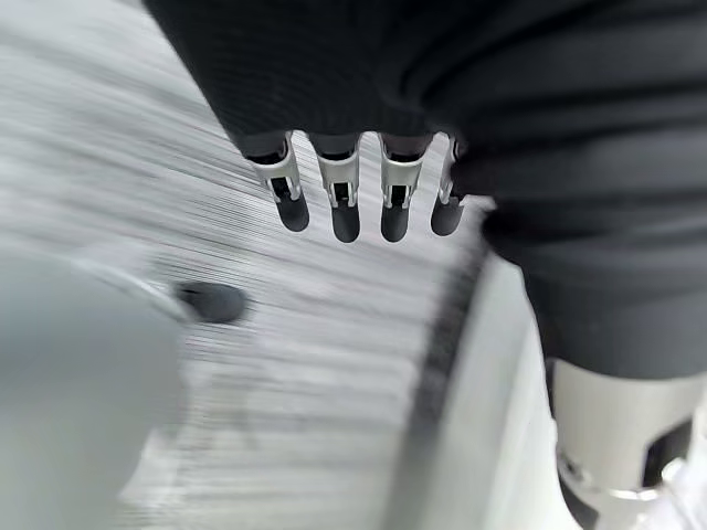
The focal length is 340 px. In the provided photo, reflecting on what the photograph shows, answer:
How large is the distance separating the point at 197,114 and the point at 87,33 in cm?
15.9

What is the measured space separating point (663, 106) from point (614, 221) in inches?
0.62

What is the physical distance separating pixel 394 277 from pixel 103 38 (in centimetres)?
56.6

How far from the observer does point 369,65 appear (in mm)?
61

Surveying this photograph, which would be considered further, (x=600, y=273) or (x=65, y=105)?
(x=65, y=105)

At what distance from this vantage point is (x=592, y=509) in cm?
7.9

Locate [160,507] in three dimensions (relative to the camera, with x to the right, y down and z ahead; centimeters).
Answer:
(-31.4, 34.9, 54.3)

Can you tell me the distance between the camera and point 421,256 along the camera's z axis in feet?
2.270

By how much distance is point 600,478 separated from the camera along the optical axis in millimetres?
75

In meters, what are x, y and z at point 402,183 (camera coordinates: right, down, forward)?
(0.018, -0.044, 0.152)

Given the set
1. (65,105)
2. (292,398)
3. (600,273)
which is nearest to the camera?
(600,273)

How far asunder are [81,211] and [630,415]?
0.609 m

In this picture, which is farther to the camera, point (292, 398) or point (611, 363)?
point (292, 398)

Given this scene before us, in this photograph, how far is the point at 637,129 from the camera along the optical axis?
47 mm

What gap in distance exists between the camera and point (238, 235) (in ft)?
1.818

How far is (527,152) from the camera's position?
2.21 inches

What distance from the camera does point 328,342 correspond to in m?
0.627

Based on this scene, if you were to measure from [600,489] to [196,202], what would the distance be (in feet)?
1.871

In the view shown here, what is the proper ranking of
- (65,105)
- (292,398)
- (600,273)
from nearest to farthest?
(600,273)
(65,105)
(292,398)

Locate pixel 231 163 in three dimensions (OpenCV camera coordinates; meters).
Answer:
(-0.203, -0.190, 0.543)

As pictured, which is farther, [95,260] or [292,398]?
[292,398]

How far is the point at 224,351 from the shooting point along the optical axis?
1.836ft

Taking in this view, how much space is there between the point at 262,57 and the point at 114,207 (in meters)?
0.542
